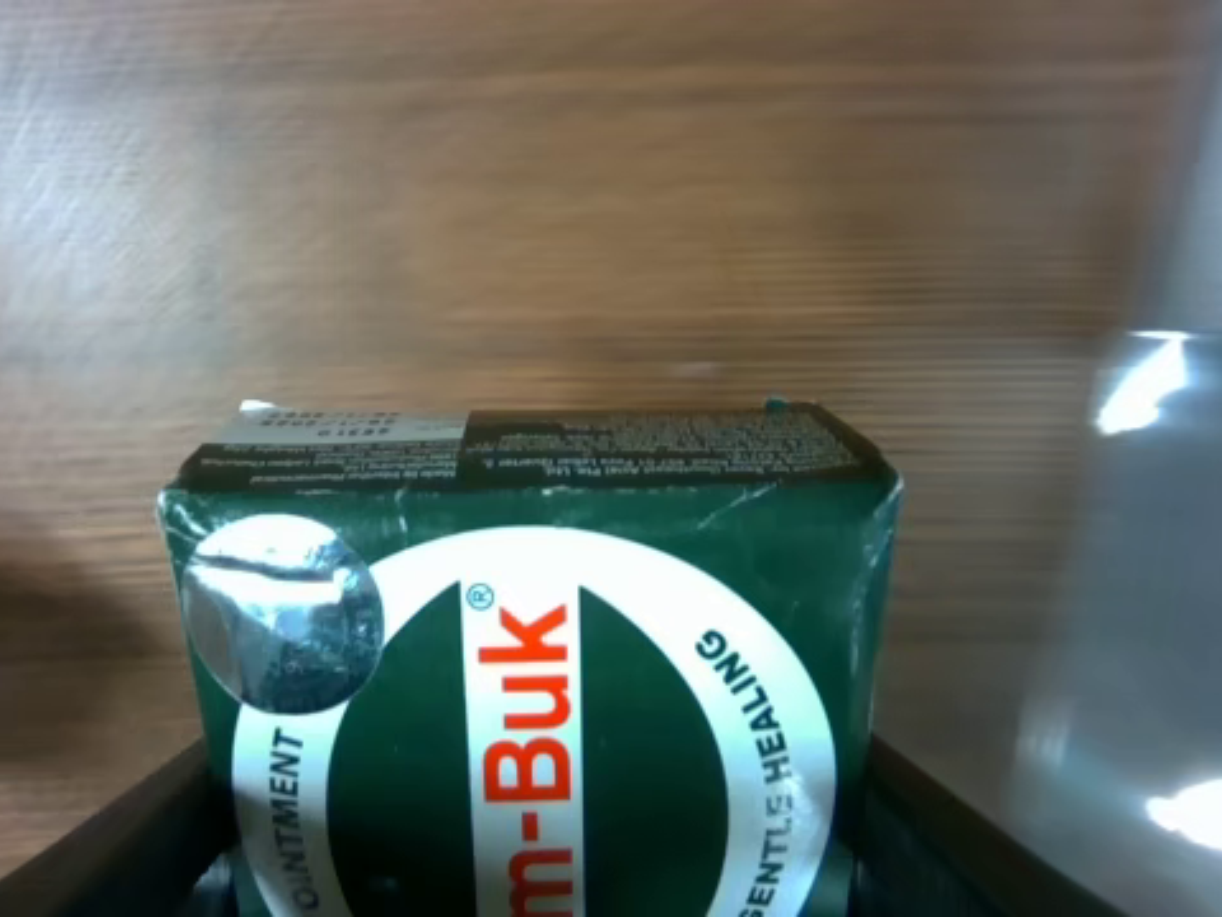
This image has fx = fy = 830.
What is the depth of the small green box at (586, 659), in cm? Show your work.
Real size ≈ 5.9 cm
Edges: (192, 659), (874, 659)
Apparent size = 874 - 192 = 682 px
Depth = focal length * real size / apparent size = 830 * 5.9 / 682 = 7.2 cm
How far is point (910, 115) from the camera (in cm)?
16.6
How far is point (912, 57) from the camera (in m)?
0.163
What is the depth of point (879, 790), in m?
0.075
